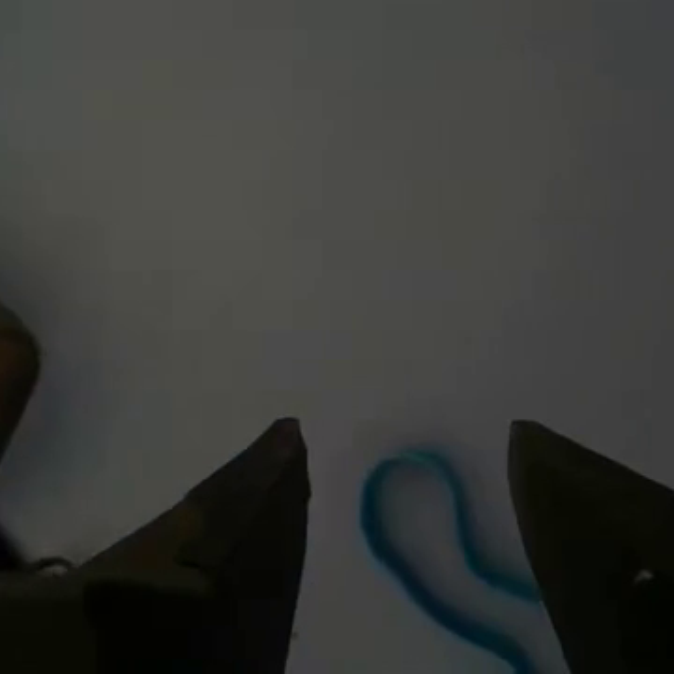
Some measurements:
required lateral move for the blue strip	right
the blue strip forward separation from fingertips along the approach axis	3.9 inches
Aim at the blue strip image vertical direction	down
